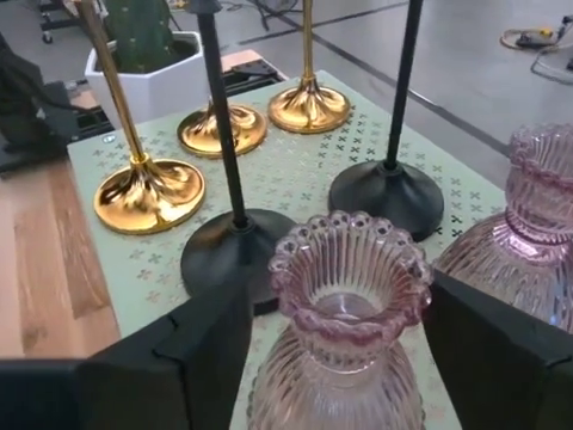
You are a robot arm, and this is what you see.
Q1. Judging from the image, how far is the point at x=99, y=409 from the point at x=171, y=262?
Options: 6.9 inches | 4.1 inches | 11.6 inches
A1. 6.9 inches

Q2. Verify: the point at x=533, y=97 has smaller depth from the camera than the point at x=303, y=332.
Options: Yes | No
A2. No

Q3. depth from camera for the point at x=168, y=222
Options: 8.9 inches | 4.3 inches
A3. 8.9 inches

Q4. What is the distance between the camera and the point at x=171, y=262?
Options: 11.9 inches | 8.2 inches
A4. 8.2 inches

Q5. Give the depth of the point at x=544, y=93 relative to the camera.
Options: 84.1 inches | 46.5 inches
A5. 84.1 inches

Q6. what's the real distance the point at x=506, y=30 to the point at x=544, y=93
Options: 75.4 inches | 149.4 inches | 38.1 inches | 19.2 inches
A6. 38.1 inches

